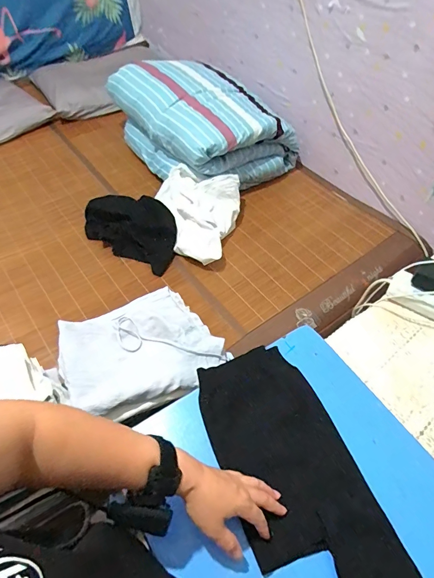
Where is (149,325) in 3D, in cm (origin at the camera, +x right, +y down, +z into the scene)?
(-14.3, 7.7, 77.3)

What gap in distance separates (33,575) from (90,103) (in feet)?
6.026

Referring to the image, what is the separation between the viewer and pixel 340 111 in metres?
1.306

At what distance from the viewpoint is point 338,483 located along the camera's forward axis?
0.505 metres

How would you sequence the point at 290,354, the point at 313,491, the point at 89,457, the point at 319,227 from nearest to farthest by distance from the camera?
the point at 89,457, the point at 313,491, the point at 290,354, the point at 319,227

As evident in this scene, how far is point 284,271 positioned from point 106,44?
169.4cm

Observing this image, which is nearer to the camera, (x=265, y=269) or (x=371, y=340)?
(x=371, y=340)

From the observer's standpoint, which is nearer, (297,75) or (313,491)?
(313,491)

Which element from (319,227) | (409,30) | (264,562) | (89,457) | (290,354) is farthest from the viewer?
(319,227)

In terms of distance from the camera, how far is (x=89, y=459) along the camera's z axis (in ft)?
1.096

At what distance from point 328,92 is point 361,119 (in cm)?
16.0

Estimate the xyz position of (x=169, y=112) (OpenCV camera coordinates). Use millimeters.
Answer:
(-171, -632, 1298)

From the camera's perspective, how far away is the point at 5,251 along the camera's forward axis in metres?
1.230

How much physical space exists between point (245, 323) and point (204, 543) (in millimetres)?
670

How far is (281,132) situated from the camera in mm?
1305

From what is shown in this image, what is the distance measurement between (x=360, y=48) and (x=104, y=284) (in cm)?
110.7

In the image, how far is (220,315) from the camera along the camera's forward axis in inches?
43.33

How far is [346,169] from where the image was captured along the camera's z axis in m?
1.389

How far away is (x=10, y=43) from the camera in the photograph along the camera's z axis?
1.588m

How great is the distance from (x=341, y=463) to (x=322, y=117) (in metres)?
1.268

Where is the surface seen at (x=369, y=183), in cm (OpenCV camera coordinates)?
(56.0, -38.7, 132.9)

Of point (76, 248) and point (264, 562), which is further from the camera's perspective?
point (76, 248)

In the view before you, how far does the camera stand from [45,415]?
1.056 feet
